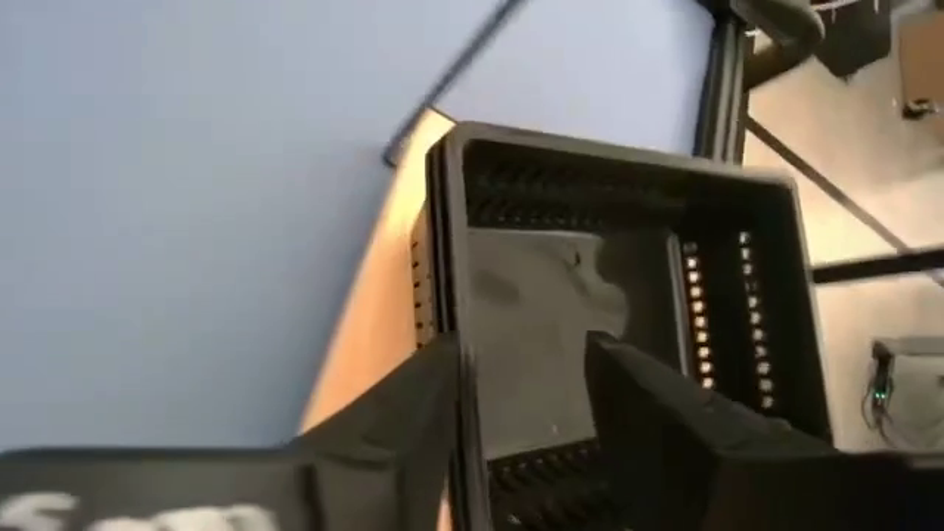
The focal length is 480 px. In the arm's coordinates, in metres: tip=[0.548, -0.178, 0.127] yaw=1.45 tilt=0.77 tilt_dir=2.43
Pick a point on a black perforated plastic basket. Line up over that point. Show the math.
Black perforated plastic basket: pixel (620, 295)
Spot straight below the gripper: (368, 369)
Offset right in the image ~ 0.097 m
Offset up in the image ~ 0.033 m
Image right, in the arm's axes = (cos(yaw), sin(yaw)) = (cos(1.45), sin(1.45)) = (0.121, 0.993)
Image up, in the arm's axes = (-sin(yaw), cos(yaw)) = (-0.993, 0.121)
Move = offset right * image right + offset up * image up = 0.097 * (0.121, 0.993) + 0.033 * (-0.993, 0.121) = (-0.021, 0.100) m
New position = tip + move = (0.548, -0.178) + (-0.021, 0.100) = (0.527, -0.078) m
Length of the move = sqrt((-0.021)**2 + 0.100**2) = 0.102 m
Already lined up (within 0.02 m)? 0.102 >= 0.02, so no
